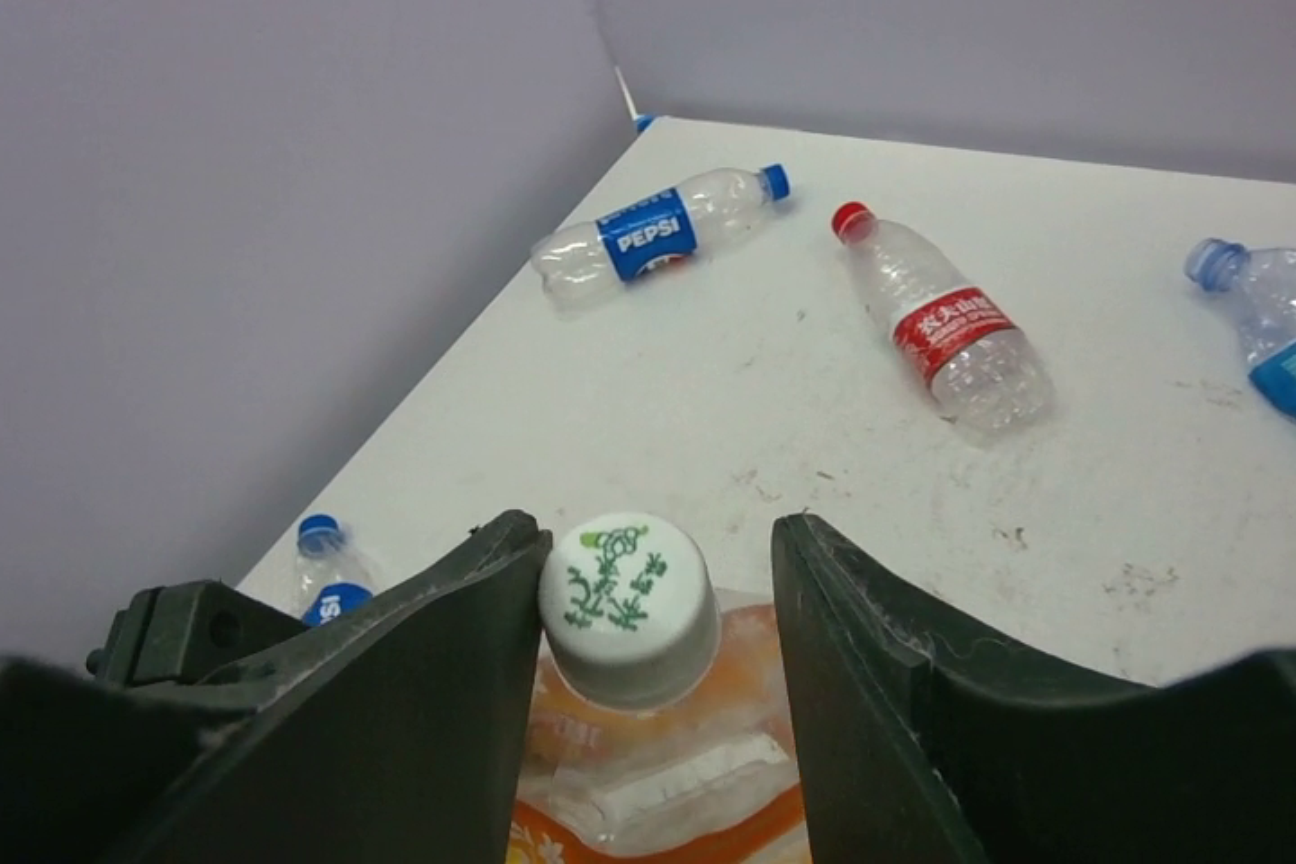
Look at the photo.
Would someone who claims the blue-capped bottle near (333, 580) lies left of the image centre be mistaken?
no
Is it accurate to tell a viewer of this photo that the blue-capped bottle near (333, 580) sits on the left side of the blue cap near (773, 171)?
yes
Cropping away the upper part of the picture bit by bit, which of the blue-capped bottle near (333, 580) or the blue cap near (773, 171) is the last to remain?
the blue-capped bottle
